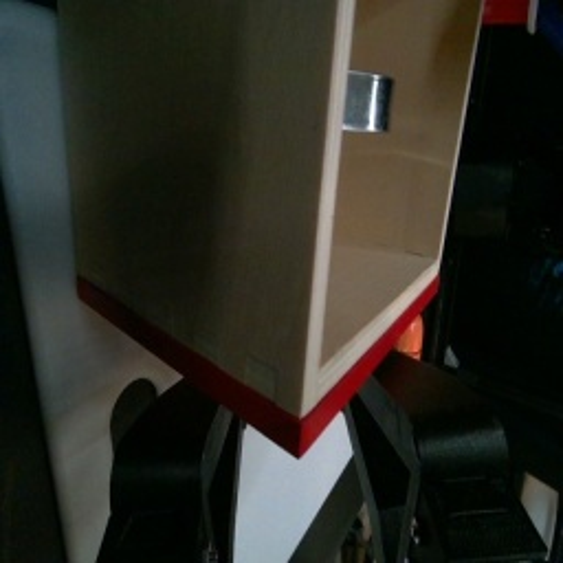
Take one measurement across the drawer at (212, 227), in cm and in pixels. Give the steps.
Physical size ≈ 12.7 cm
Endpoints: (75, 227), (445, 227)
Size in pixels = 445 - 75 = 370 px
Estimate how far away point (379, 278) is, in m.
0.11
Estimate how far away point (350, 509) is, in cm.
39.0
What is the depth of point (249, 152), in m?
0.06
